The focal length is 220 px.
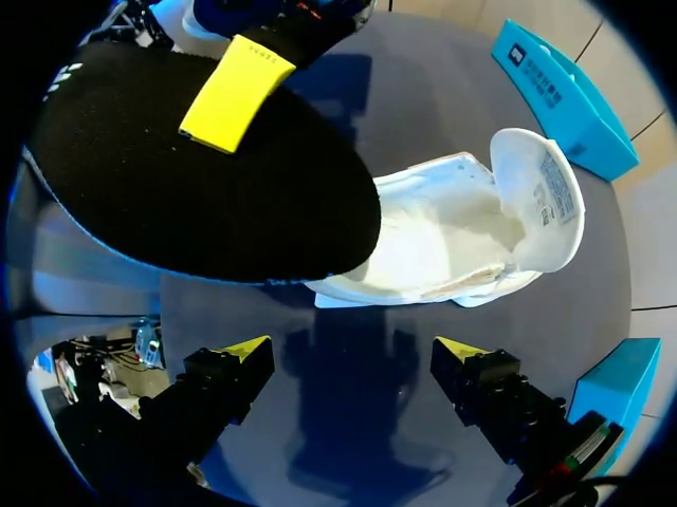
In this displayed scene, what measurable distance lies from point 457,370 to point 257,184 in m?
0.10

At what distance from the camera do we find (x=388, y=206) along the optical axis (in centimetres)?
17.3

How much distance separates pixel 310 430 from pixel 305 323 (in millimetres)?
129

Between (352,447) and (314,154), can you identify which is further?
(352,447)

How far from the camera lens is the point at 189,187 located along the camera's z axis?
4.8 cm

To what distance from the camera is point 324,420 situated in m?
0.20

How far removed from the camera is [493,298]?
207 mm

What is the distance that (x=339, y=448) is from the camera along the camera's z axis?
18.8cm

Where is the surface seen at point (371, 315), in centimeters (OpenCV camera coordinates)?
(1.8, 5.5, 21.4)

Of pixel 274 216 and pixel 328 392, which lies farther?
pixel 328 392

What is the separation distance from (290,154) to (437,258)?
16.4 centimetres

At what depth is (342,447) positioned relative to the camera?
0.19 m

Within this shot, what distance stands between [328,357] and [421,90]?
1.290 feet

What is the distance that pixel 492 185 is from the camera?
129 mm

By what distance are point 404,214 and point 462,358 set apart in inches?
5.26

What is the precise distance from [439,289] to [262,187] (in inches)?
4.13

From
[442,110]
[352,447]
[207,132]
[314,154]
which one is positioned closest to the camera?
[207,132]

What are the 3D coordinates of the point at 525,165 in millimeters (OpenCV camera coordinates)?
(94, -52, 87)

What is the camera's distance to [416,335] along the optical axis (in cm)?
21.0

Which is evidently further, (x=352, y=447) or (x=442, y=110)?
(x=442, y=110)

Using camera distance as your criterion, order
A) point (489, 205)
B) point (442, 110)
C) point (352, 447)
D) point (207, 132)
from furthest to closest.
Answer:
point (442, 110) → point (352, 447) → point (489, 205) → point (207, 132)

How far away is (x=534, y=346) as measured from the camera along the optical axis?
20.1 cm

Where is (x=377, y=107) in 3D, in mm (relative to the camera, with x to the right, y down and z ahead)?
(33, -213, 256)
